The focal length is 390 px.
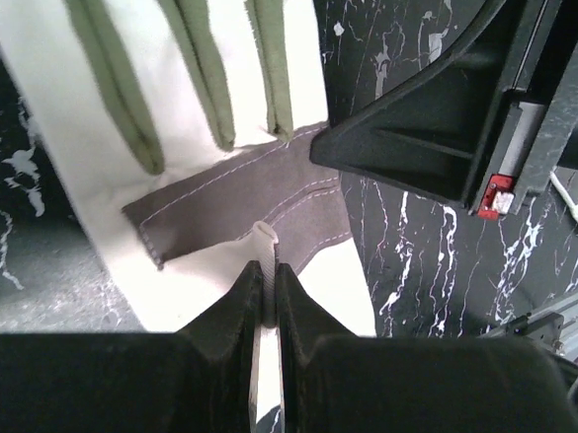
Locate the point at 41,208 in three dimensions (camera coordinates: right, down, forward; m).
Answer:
(-0.100, -0.003, 0.151)

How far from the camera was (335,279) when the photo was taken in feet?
0.80

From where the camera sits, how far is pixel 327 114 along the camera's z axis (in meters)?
0.21

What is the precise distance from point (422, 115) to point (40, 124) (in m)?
0.16

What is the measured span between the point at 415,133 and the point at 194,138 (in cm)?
10.2

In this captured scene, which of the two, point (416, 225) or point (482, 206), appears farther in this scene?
point (416, 225)

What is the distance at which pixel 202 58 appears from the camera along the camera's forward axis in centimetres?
16.2

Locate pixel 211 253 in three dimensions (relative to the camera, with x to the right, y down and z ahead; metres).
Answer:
(-0.037, 0.018, 0.184)

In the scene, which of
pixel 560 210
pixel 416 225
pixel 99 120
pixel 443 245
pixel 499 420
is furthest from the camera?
pixel 560 210

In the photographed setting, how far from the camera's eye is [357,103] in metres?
0.23

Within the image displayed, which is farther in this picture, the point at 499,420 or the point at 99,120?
the point at 99,120

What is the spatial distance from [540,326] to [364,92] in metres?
0.38

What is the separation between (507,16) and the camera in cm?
15.3

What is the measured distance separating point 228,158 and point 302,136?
0.04m

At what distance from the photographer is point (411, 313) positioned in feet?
1.02

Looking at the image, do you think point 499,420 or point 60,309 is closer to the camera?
point 499,420

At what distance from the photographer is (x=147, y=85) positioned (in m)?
0.15

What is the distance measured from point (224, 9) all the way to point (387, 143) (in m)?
0.10

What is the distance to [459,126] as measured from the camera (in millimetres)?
177

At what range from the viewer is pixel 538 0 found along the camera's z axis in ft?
0.46

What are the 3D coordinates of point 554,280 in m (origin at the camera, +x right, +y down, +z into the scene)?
(0.304, 0.074, 0.452)

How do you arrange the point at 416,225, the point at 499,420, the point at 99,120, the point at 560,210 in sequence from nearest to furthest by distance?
1. the point at 499,420
2. the point at 99,120
3. the point at 416,225
4. the point at 560,210

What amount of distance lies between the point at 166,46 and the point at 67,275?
10.6 cm
